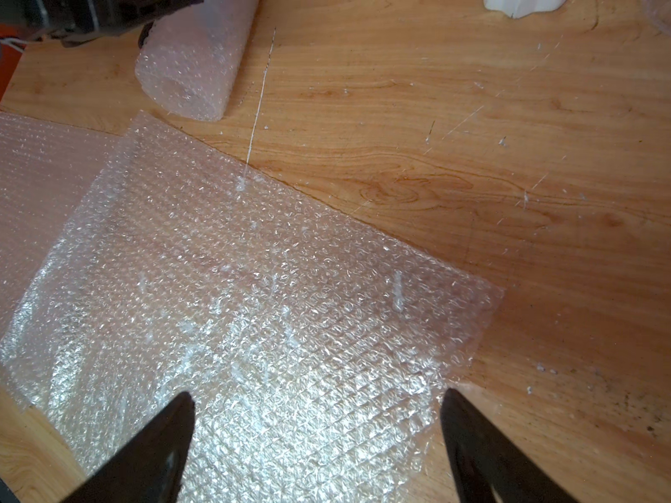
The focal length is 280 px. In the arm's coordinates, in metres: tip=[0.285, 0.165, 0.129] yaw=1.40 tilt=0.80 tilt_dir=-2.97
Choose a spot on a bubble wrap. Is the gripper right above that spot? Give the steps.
Bubble wrap: at (189, 60)
Where the gripper would land: (374, 367)
Offset right in the picture ≈ -0.151 m
Offset up in the picture ≈ 0.250 m
Picture right, in the arm's axes = (cos(yaw), sin(yaw)) = (cos(1.40), sin(1.40)) = (0.170, 0.985)
Picture up, in the arm's axes = (-sin(yaw), cos(yaw)) = (-0.985, 0.170)
Move = offset right · picture right + offset up · picture up = -0.151 · (0.170, 0.985) + 0.250 · (-0.985, 0.170) = (-0.272, -0.106) m
Target = tip + move = (0.285, 0.165) + (-0.272, -0.106) = (0.013, 0.059) m
Length of the move = √((-0.272)² + (-0.106)²) = 0.292 m
Lined up (within 0.02 m)? 0.292 ≥ 0.02, so no
